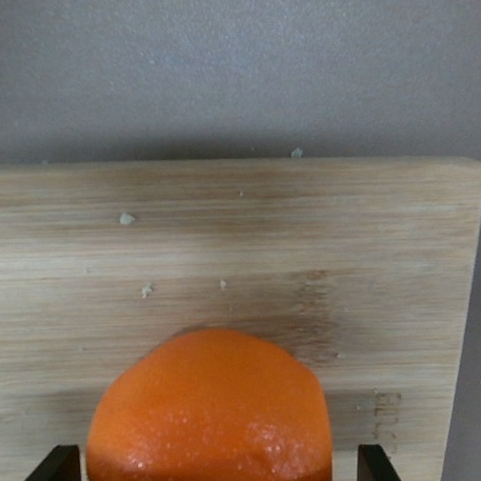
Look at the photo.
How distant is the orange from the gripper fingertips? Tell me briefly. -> Approximately 54 mm.
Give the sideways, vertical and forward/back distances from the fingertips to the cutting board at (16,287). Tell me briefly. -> Estimate: 66 mm left, 60 mm up and 6 mm back.
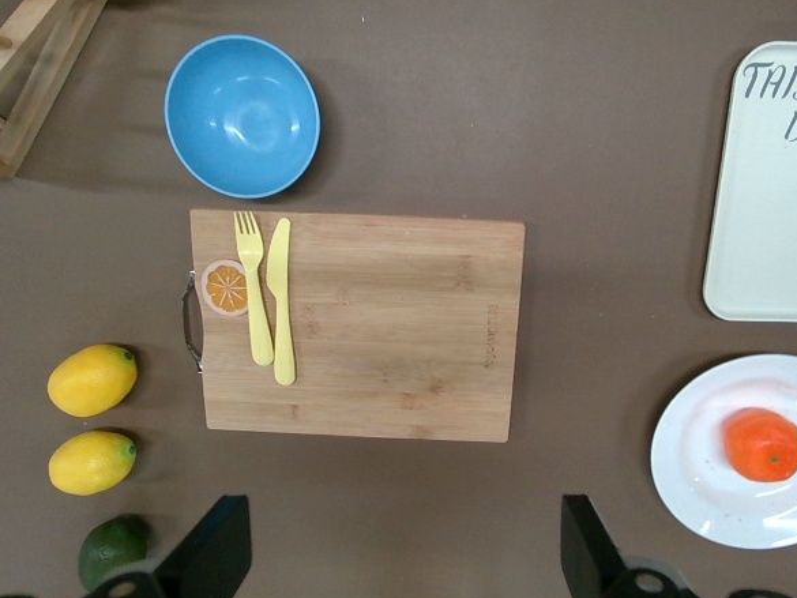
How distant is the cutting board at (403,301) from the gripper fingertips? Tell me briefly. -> Approximately 376 mm.
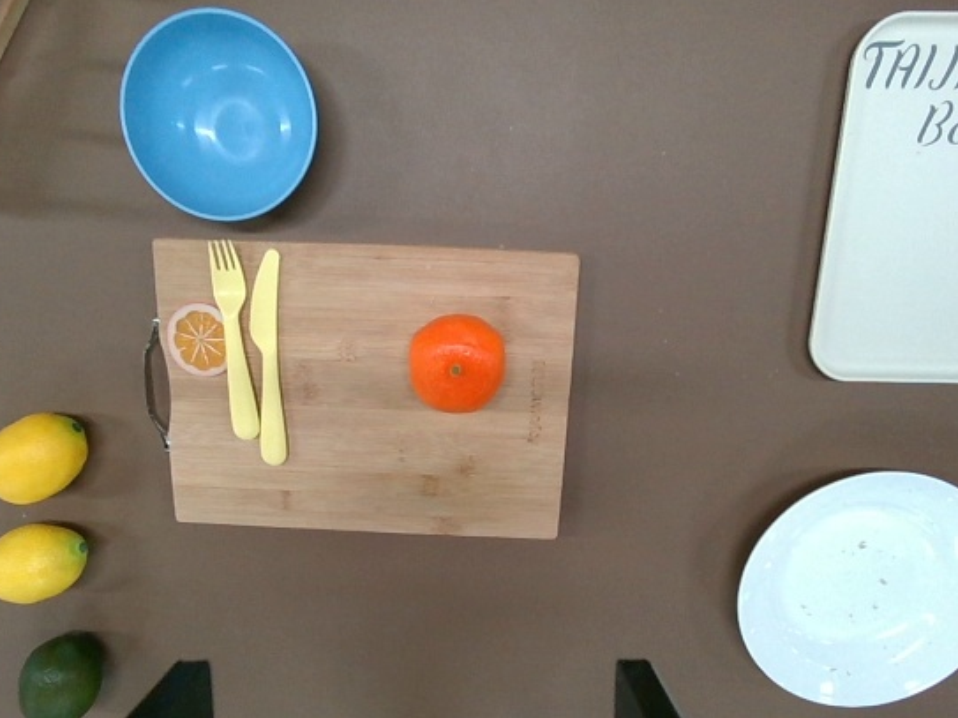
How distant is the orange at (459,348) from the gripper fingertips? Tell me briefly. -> Approximately 337 mm.
